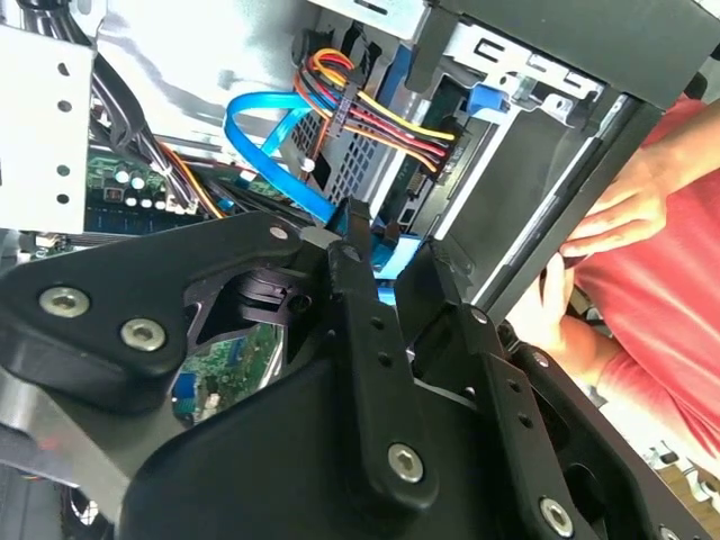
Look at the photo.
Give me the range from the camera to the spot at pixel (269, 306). Approximately 0.11 m.
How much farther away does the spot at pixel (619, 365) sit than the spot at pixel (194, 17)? Approximately 0.48 m.
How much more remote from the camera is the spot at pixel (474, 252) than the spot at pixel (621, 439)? Approximately 0.19 m.
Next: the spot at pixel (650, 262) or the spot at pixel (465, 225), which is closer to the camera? The spot at pixel (465, 225).
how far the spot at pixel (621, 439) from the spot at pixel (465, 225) Approximately 0.21 m.
